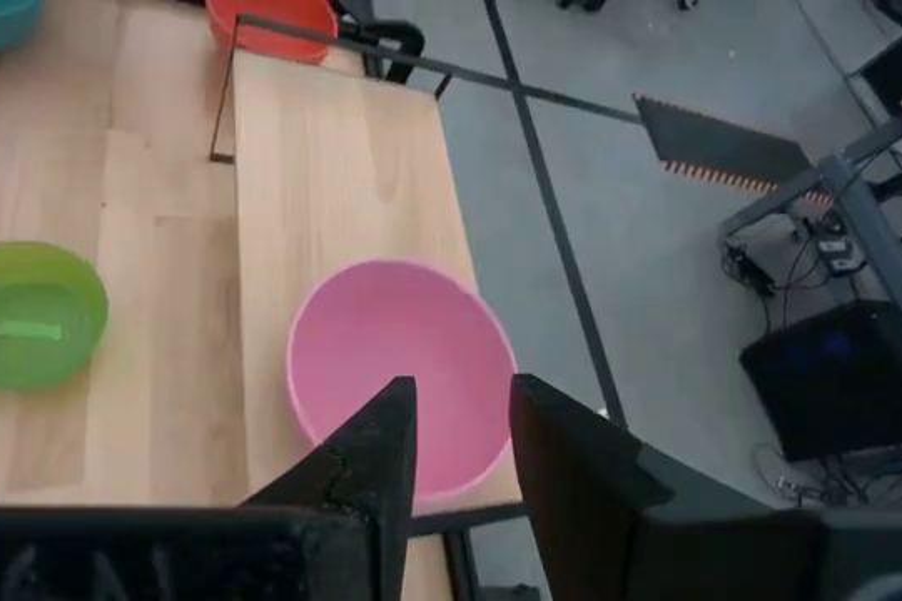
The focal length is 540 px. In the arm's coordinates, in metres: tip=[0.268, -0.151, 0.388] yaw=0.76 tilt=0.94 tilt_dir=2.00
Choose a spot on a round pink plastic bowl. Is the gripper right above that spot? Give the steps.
Round pink plastic bowl: pixel (390, 323)
Where the gripper would land: (213, 553)
Offset right in the image ~ 0.073 m
Offset up in the image ~ 0.135 m
Image right, in the arm's axes = (cos(yaw), sin(yaw)) = (cos(0.76), sin(0.76)) = (0.725, 0.689)
Image up, in the arm's axes = (-sin(yaw), cos(yaw)) = (-0.689, 0.725)
Move = offset right * image right + offset up * image up = 0.073 * (0.725, 0.689) + 0.135 * (-0.689, 0.725) = (-0.040, 0.148) m
Target = tip + move = (0.268, -0.151) + (-0.040, 0.148) = (0.228, -0.003) m
Length of the move = sqrt((-0.040)**2 + 0.148**2) = 0.153 m
Lined up (within 0.02 m)? 0.153 >= 0.02, so no
